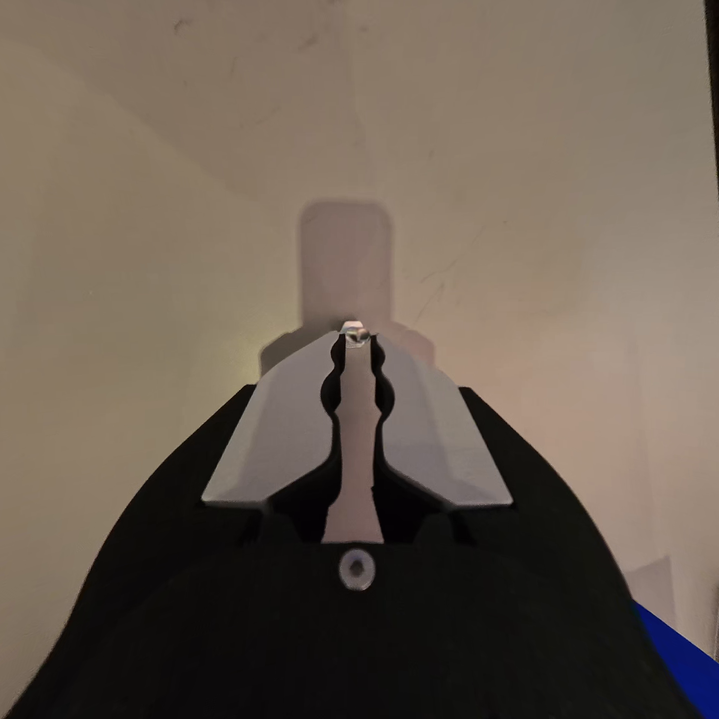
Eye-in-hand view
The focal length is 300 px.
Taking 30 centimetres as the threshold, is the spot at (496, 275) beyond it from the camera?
no
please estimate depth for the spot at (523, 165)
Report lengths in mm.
It's roughly 168 millimetres from the lens.
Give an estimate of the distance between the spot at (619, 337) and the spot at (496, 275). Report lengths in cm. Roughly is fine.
It comes to 9 centimetres.
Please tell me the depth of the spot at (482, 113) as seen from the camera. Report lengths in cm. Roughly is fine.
I'd estimate 16 centimetres.
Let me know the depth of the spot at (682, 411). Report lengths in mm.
The spot at (682, 411) sits about 205 millimetres away.
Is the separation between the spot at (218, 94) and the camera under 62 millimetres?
no
